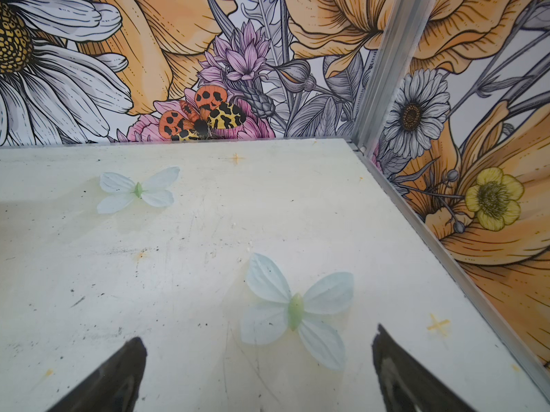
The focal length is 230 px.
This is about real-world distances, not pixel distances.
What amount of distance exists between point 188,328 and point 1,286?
0.18 metres

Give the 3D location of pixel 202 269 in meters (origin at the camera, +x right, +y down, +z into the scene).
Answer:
(-0.071, 0.059, 0.220)

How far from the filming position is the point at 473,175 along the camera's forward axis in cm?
29.3

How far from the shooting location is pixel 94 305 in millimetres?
185

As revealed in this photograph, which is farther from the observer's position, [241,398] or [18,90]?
[18,90]

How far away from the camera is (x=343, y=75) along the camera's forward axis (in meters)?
0.41

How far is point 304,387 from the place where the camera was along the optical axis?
16.2 cm

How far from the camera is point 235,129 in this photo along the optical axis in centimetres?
43.4

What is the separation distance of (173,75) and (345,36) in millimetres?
273

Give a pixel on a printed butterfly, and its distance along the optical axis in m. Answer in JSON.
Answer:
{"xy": [296, 310], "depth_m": 0.201}

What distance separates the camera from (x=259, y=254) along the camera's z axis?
239 millimetres

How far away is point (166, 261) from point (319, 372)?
0.541 feet

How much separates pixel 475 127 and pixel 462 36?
103 millimetres

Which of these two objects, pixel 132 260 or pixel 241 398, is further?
pixel 132 260

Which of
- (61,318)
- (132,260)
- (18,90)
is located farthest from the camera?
(18,90)

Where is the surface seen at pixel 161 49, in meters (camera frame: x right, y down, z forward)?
(-0.166, -0.213, 0.333)

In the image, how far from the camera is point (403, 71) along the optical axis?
38.0cm

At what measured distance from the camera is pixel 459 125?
0.31 meters
